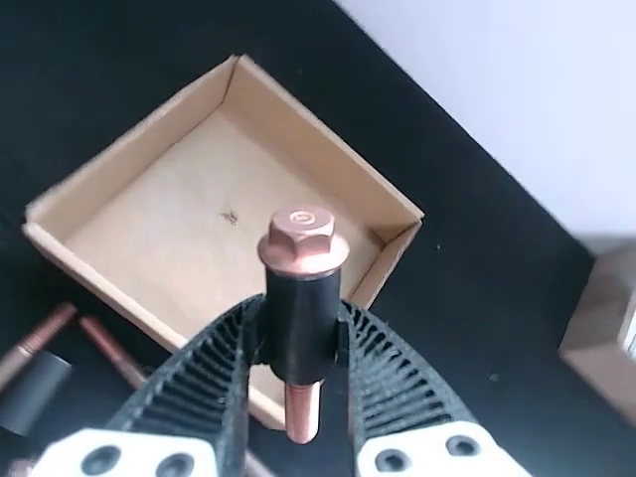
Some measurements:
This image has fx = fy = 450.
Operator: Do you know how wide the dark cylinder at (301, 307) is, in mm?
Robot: about 17 millimetres
